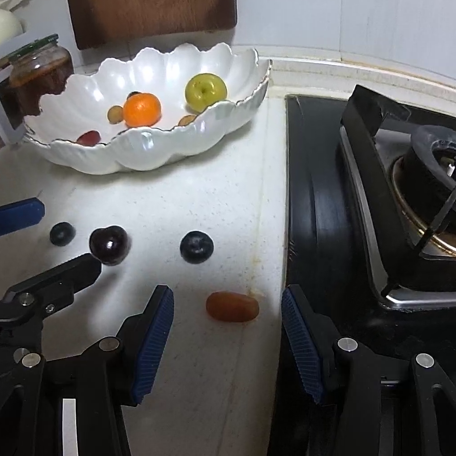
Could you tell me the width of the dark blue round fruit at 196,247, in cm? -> roughly 2.2 centimetres
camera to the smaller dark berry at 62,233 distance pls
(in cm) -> roughly 19.6 centimetres
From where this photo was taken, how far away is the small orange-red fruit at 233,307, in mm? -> roughly 148 millimetres
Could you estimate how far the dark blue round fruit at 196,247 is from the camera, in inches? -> roughly 7.0 inches
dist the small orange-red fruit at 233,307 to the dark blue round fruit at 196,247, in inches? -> roughly 1.9 inches
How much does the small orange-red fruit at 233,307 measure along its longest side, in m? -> roughly 0.030 metres
